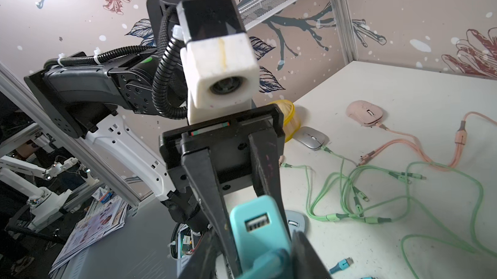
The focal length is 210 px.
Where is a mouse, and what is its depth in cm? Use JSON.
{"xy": [362, 111], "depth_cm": 55.2}
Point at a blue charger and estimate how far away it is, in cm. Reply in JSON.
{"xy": [258, 225], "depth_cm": 10.7}
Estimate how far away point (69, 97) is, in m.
0.326
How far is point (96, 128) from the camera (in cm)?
38.4
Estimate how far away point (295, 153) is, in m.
0.595
